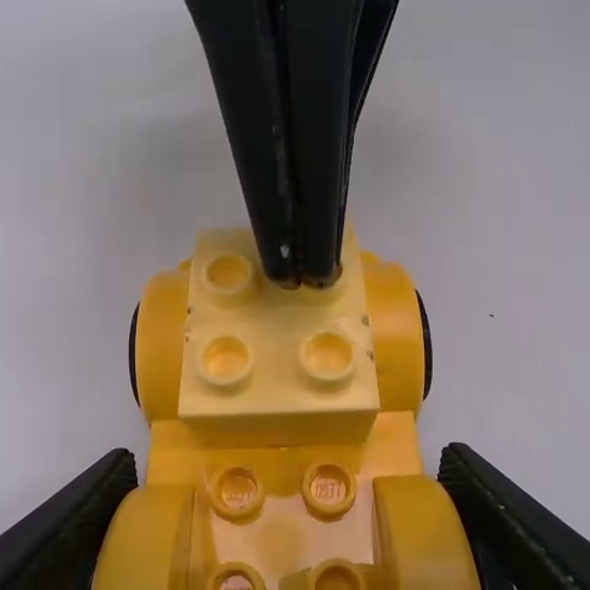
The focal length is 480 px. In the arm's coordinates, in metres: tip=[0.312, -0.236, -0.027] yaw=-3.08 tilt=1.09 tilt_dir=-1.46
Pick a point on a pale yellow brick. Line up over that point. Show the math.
Pale yellow brick: at (283, 379)
Spot straight below the gripper: (288, 473)
Offset right in the image ≈ 0.001 m
Offset up in the image ≈ 0.007 m
Image right, in the arm's axes = (cos(yaw), sin(yaw)) = (cos(-3.08), sin(-3.08)) = (-0.998, -0.062)
Image up, in the arm's axes = (-sin(yaw), cos(yaw)) = (0.062, -0.998)
Move = offset right · image right + offset up · image up = 0.001 · (-0.998, -0.062) + 0.007 · (0.062, -0.998) = (-0.001, -0.007) m
New position = tip + move = (0.312, -0.236) + (-0.001, -0.007) = (0.311, -0.243) m
Distance to move = √((-0.001)² + (-0.007)²) = 0.007 m
Lined up to begin with (within 0.02 m)? 0.007 < 0.02, so yes
